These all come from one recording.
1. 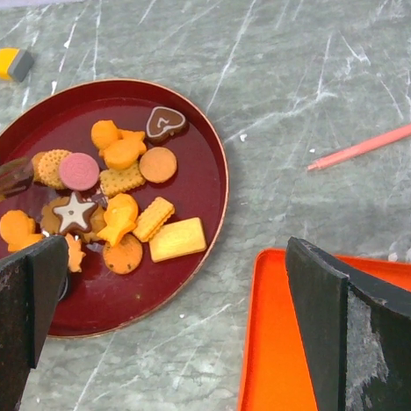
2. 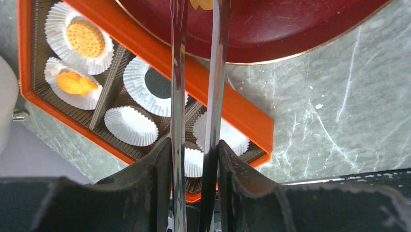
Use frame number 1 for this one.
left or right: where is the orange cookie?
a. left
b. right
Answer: a.
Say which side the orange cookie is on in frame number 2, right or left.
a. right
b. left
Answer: b.
